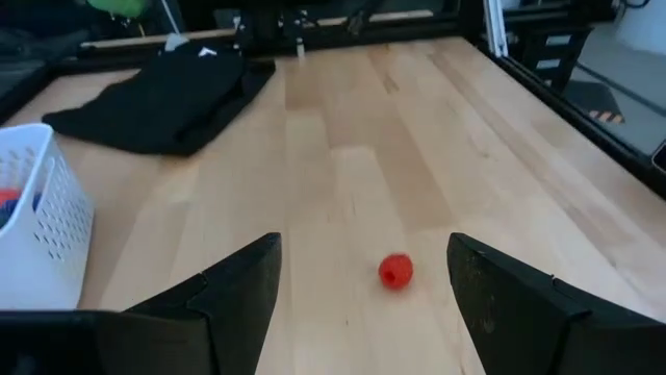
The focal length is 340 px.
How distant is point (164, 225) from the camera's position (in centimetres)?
29.8

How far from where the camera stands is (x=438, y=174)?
13.04 inches

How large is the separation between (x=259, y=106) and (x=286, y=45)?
7.29 inches

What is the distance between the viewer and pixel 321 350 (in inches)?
8.28

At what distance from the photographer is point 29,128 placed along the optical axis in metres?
0.27

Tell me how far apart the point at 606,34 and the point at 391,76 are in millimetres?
3509

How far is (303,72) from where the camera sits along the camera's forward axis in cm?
53.0

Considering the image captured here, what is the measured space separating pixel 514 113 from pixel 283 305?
35.6cm

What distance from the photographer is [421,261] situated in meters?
0.26

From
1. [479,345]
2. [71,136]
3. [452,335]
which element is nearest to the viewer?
[479,345]

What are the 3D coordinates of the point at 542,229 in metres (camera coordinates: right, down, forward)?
(0.169, 0.032, 0.274)

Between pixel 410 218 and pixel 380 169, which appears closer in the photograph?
pixel 410 218

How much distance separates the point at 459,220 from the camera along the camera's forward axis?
0.29 m

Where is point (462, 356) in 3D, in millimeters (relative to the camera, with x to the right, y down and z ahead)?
(77, 101, 203)

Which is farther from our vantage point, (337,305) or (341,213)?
(341,213)

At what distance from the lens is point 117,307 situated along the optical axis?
9.40 inches

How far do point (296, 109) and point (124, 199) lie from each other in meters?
0.22

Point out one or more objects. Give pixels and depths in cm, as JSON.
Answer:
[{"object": "red fruit", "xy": [395, 272], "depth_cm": 23.1}]
